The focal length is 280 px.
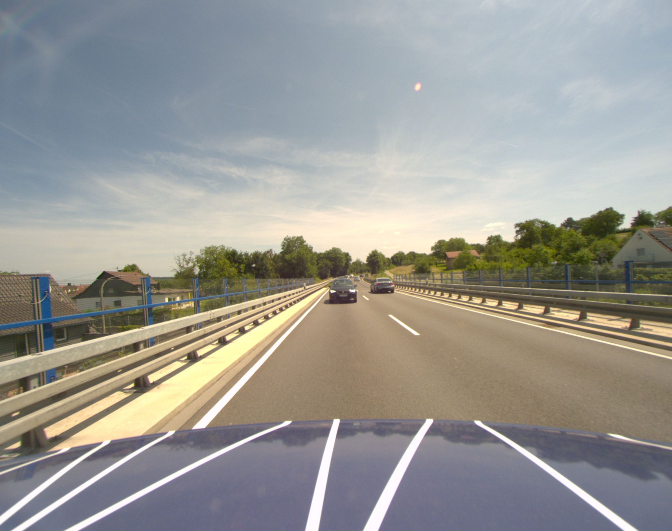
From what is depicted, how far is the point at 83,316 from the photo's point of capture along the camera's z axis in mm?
20145

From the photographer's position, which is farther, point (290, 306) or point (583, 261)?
point (583, 261)

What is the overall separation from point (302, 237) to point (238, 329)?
62.2 metres

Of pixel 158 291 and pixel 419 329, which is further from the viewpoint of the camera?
pixel 158 291

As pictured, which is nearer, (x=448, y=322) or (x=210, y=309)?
(x=448, y=322)

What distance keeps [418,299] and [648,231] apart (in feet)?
167

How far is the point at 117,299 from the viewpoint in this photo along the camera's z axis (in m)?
51.2

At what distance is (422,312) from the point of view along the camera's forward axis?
39.6 feet

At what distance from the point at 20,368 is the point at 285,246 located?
53901 millimetres

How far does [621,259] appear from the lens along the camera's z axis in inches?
1847

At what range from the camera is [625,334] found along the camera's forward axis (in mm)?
6260

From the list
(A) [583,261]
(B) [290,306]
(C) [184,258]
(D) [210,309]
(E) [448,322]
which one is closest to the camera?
(E) [448,322]

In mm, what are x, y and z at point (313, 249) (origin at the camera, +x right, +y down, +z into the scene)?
(-5569, -3841, 68346)

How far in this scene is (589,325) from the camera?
7.36 meters

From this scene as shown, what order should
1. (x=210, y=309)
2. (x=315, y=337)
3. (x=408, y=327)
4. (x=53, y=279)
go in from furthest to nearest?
1. (x=210, y=309)
2. (x=53, y=279)
3. (x=408, y=327)
4. (x=315, y=337)

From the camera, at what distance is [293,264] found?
6366 cm

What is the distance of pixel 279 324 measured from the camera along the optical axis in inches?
385

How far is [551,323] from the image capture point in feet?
26.0

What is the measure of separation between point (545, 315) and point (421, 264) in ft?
225

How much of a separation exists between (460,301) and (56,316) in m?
26.6

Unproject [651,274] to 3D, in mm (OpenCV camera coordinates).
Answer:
(43322, 1295, 37576)

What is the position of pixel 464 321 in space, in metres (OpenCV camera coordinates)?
(4.39, 1.91, 9.29)

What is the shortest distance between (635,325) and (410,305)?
9.22 metres
